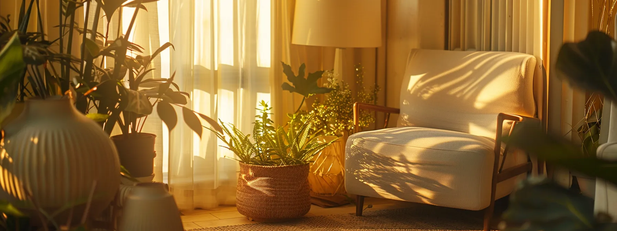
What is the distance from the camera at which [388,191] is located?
8.66 feet

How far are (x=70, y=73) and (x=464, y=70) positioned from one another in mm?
1993

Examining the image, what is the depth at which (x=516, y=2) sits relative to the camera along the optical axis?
9.68 ft

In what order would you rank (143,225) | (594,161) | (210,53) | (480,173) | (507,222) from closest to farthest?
1. (594,161)
2. (507,222)
3. (143,225)
4. (480,173)
5. (210,53)

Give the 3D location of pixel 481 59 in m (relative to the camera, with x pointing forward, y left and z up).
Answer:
(2.89, -0.92, 0.29)

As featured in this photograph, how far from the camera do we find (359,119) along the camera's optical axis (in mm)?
3129

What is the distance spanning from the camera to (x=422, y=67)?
10.1ft

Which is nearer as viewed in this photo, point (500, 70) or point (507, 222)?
point (507, 222)

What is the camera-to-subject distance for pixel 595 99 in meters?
2.73

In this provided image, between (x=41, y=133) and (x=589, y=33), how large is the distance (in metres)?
1.05

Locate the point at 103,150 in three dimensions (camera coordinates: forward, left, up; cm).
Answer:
(116, 43, -7)

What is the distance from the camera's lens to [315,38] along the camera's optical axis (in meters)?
3.00

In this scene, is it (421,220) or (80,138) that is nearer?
(80,138)

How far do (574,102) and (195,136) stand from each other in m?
1.98

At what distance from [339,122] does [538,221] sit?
2.79 m

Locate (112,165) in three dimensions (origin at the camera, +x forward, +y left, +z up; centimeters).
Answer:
(117, 42, -11)

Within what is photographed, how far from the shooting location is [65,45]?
2607mm

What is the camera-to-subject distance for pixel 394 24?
347 cm

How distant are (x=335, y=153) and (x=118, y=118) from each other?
1626 mm

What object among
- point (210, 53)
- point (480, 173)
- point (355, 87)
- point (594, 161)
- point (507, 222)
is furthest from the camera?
point (355, 87)

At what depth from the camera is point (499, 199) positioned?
10.3 feet

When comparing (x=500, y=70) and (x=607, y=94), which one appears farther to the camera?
(x=500, y=70)

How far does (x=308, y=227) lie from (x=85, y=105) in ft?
4.50
